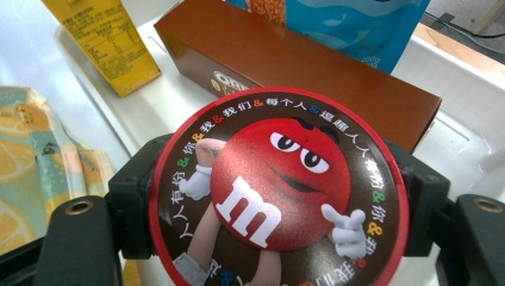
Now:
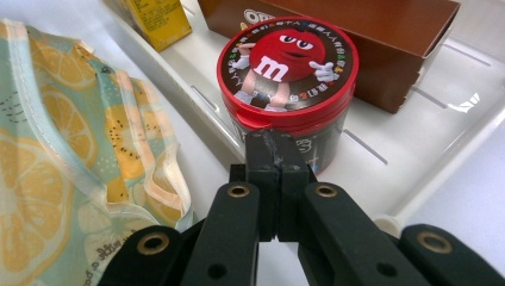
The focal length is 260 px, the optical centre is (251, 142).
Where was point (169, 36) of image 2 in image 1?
[135, 82]
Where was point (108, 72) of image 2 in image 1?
[52, 152]
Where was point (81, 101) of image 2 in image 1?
[14, 195]
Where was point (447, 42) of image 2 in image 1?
hidden
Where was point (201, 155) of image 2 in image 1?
hidden
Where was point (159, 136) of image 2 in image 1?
hidden
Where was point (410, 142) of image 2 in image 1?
hidden
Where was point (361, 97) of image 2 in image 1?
hidden
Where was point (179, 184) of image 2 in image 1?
out of view
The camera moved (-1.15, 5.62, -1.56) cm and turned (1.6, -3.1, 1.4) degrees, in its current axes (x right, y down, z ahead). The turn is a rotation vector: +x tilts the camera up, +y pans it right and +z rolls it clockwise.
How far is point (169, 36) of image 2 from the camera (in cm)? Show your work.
Match in image 1: (135, 82)
Lens distortion: small
Corrected for the turn = (135, 82) rotated by (-1.6, 3.1, -1.4) degrees = (151, 93)
Shift in y = 93 − 36 = 57 px
Pixels from centre = 93 − 142 = -49 px
Depth = (focal length × move down − pixels from centre × move ahead) / shift = (260 × 5.62 − (-49) × (-1.56)) / 57 = (1461.2 − 76.44) / 57 = 1384.76 / 57 = 24.3 cm
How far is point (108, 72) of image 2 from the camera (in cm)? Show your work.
Match in image 1: (52, 152)
Lens distortion: small
Corrected for the turn = (52, 152) rotated by (-1.6, 3.1, -1.4) degrees = (74, 163)
Shift in y = 163 − 72 = 91 px
Pixels from centre = 163 − 142 = 21 px
Depth = (focal length × move down − pixels from centre × move ahead) / shift = (260 × 5.62 − 21 × (-1.56)) / 91 = (1461.2 − (-32.76)) / 91 = 1493.96 / 91 = 16.4 cm
